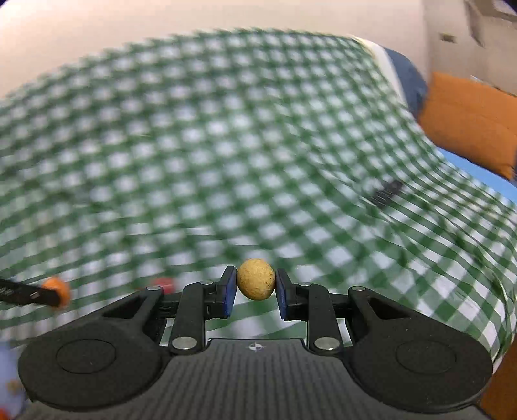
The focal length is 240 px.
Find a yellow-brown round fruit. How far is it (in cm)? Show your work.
Location: (255, 274)
Opposite edges: (255, 258), (255, 300)
Span in the image = 300 - 258 = 42 px
Actual span ≈ 2.4 cm
Distance from the camera = focal length × actual span / span in the image = 240 × 2.4 / 42 = 13.7 cm
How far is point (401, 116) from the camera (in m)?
0.662
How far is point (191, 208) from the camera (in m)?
0.492
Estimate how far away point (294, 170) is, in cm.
54.8
